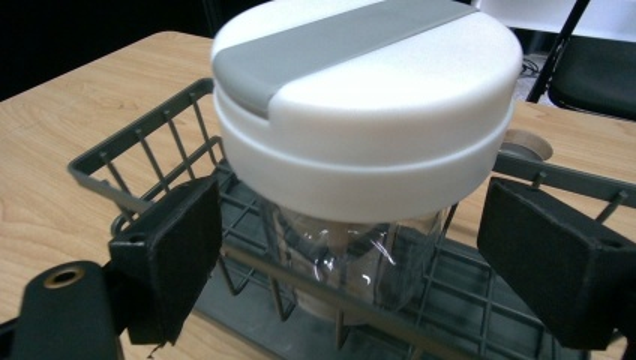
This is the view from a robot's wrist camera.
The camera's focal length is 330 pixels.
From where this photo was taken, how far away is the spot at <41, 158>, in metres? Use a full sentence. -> The spot at <41, 158> sits 0.307 m from the camera.
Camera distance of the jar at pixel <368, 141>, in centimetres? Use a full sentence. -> The depth of the jar at pixel <368, 141> is 6.5 cm.
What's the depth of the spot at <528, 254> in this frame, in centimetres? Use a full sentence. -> Seen from the camera, the spot at <528, 254> lies at a depth of 7.5 cm.
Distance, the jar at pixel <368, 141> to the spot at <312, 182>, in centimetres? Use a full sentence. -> Between the jar at pixel <368, 141> and the spot at <312, 182>, the distance is 1.6 cm.
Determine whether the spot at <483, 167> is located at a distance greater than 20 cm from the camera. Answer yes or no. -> No.
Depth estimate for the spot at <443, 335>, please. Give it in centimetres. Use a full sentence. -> The spot at <443, 335> lies at roughly 16.0 cm from the camera.
